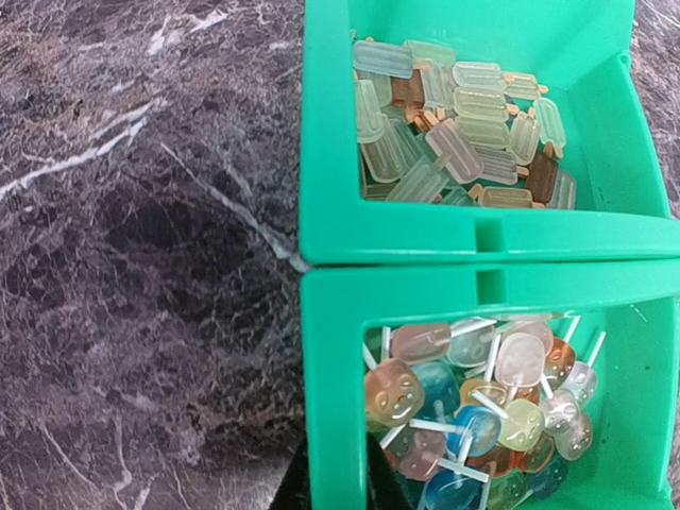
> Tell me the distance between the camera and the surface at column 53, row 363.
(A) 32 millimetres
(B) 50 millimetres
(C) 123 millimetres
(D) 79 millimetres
(C) 123 millimetres
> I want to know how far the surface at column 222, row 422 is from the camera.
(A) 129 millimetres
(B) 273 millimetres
(A) 129 millimetres
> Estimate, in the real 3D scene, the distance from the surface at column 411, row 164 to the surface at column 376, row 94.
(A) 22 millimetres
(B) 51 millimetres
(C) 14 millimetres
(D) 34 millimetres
(D) 34 millimetres
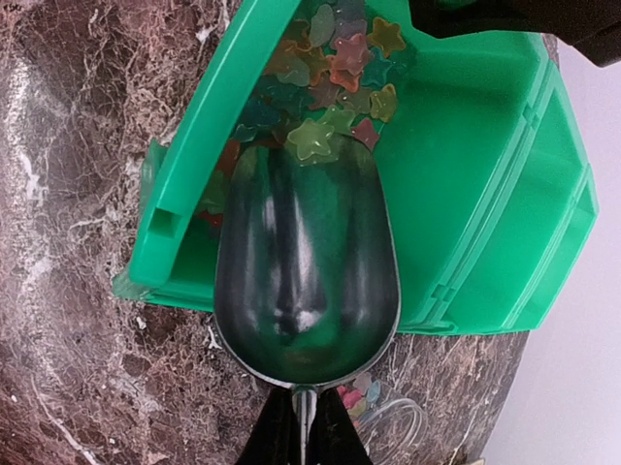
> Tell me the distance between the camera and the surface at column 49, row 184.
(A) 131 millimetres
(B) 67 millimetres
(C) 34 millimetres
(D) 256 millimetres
(A) 131 millimetres
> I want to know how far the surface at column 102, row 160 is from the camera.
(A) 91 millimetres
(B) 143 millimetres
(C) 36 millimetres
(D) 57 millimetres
(B) 143 millimetres
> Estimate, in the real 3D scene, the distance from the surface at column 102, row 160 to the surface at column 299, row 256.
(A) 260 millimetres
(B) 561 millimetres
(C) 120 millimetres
(C) 120 millimetres
